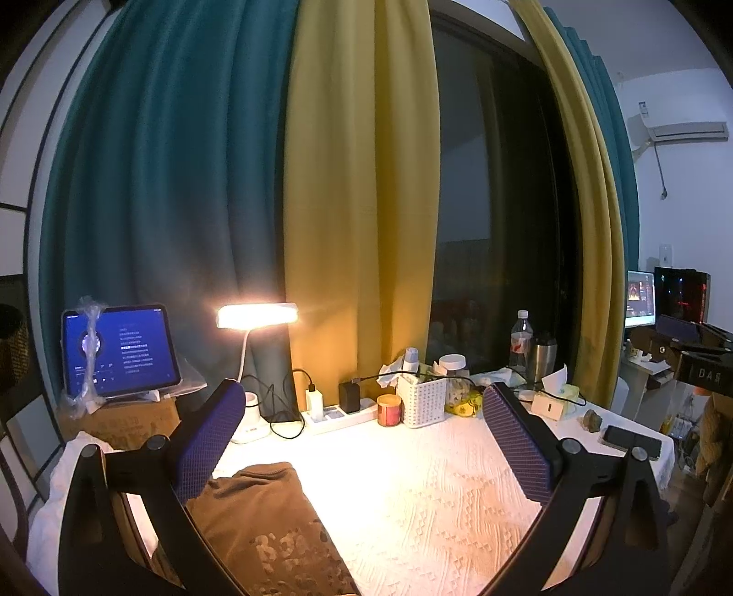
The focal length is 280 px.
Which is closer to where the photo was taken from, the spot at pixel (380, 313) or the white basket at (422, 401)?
the white basket at (422, 401)
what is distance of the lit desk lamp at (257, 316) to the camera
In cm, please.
44.1 cm
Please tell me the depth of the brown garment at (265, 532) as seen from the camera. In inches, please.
10.6 in
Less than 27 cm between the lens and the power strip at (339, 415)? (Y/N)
N
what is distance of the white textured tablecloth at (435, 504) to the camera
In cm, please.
35.5 cm
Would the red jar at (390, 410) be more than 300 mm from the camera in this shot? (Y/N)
Y
